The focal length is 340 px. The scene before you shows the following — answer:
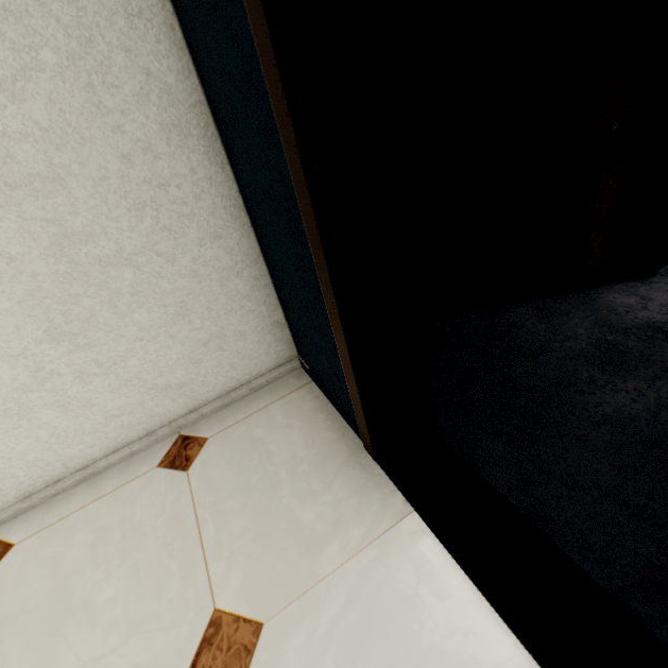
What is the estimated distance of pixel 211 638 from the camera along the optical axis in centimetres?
92

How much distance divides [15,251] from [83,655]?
118 cm

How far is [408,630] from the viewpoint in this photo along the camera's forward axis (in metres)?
0.84

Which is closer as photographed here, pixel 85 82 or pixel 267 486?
pixel 85 82

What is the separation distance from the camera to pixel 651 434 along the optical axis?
1092 millimetres

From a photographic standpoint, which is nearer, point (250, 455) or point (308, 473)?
point (308, 473)

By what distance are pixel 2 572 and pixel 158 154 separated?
153 cm

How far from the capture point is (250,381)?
5.37 ft

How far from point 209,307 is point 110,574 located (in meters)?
0.96

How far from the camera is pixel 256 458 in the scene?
1351 millimetres

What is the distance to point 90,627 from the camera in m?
1.00

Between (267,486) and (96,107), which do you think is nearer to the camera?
(96,107)

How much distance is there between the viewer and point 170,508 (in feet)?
4.12

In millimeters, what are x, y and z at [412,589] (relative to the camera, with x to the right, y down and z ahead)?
(208, 681, 907)

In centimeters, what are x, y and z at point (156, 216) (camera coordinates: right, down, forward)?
(-61, -40, 116)

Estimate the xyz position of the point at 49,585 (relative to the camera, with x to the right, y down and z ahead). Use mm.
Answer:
(-937, 827, 1124)

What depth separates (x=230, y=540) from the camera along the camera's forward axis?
43.9 inches

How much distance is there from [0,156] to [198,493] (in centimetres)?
121

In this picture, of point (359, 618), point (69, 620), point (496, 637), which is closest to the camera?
point (496, 637)

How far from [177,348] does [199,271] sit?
340 millimetres

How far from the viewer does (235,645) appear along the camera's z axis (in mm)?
895

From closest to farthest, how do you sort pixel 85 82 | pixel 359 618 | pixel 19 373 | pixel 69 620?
1. pixel 359 618
2. pixel 85 82
3. pixel 69 620
4. pixel 19 373

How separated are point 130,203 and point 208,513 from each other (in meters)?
1.09
